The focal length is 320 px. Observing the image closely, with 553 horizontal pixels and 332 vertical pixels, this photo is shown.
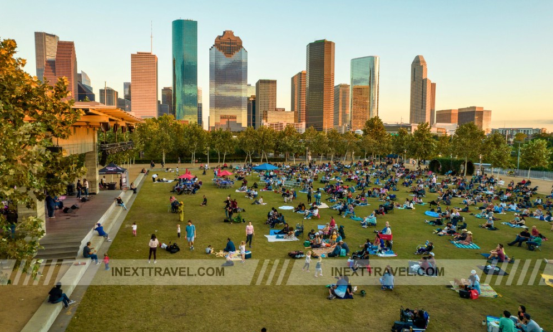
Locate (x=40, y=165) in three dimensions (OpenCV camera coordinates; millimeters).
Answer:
(-4825, -5, 6512)

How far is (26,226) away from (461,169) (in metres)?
53.1

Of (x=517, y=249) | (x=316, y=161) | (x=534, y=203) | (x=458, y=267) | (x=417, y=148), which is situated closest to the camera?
(x=458, y=267)

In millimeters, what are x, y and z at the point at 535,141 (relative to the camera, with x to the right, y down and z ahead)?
(32475, -3100, 39975)

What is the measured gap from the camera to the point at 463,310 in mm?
9648

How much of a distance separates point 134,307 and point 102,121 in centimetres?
1204

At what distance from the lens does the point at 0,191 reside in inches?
245

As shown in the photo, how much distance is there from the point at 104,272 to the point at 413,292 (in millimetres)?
11155

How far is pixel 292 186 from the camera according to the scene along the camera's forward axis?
1364 inches

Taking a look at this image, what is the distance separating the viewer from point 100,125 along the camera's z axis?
20880 millimetres

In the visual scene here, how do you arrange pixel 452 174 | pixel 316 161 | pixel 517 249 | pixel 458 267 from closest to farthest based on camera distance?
pixel 458 267, pixel 517 249, pixel 452 174, pixel 316 161

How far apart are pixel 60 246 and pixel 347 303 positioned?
11.7 meters

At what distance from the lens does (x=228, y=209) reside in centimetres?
1976

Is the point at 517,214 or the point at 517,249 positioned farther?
the point at 517,214

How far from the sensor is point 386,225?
51.6 ft

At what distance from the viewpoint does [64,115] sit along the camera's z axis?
8963 mm

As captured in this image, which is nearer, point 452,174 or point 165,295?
point 165,295

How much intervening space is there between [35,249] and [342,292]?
334 inches

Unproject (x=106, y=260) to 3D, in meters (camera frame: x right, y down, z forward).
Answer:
(-6.51, 3.64, 12.20)

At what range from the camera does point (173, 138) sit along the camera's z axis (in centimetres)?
6326

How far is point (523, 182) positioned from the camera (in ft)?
111

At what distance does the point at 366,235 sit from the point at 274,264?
6569 mm

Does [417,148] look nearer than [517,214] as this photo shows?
No
